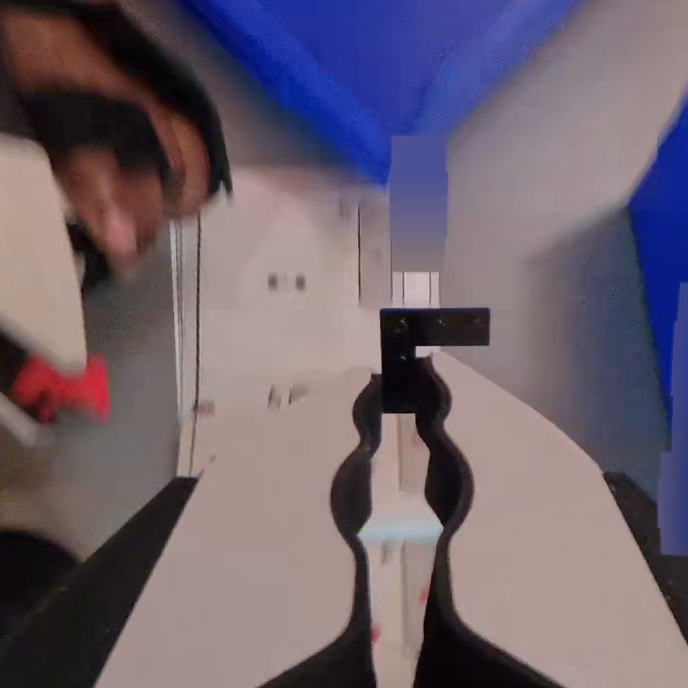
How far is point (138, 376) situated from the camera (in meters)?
0.32

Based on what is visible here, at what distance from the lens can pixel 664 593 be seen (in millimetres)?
69

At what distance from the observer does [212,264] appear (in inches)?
12.97

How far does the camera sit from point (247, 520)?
86 millimetres

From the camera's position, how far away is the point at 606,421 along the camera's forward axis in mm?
310

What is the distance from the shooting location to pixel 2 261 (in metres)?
0.16

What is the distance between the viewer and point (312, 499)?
89mm

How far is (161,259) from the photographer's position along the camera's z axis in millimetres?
333

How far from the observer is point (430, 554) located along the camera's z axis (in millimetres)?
295
